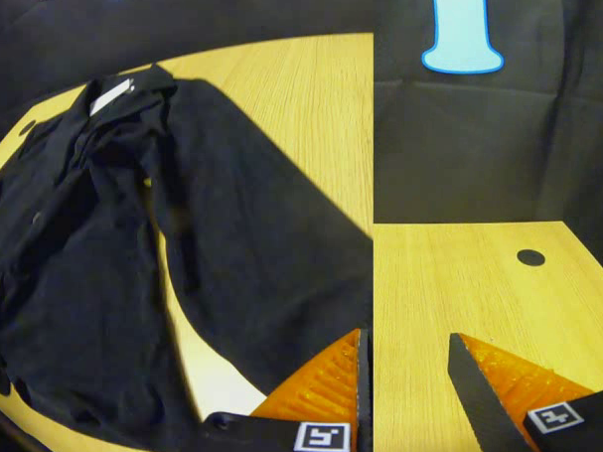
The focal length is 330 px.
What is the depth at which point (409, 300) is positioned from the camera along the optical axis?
435mm

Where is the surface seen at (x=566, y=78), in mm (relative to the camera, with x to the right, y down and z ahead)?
(526, -357, 443)

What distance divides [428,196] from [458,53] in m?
0.352

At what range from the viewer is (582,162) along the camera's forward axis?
0.511m

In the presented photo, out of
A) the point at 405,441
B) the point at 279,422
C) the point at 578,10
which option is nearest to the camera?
the point at 279,422

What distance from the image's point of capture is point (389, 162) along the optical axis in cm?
64.9

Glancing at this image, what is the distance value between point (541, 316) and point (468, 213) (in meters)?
0.354

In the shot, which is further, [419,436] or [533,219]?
[533,219]

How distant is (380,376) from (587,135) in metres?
0.690

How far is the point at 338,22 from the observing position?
0.559 meters

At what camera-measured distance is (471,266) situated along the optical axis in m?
0.477

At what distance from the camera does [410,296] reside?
0.441 m

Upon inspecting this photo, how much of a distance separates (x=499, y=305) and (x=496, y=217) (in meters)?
0.329

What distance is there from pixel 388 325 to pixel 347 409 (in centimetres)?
35.1

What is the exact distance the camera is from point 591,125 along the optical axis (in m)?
0.466

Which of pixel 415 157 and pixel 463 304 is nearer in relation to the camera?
pixel 463 304

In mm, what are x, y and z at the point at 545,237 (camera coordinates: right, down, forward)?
(464, 27, 500)

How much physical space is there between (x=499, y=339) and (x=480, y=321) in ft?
0.140

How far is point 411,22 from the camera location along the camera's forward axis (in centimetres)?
51.1

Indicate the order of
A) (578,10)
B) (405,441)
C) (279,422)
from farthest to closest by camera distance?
(578,10)
(405,441)
(279,422)

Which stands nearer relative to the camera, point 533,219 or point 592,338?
point 592,338

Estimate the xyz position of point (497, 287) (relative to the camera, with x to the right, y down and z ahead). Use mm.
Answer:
(287, 106, 416)

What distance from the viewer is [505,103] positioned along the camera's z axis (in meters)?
0.519
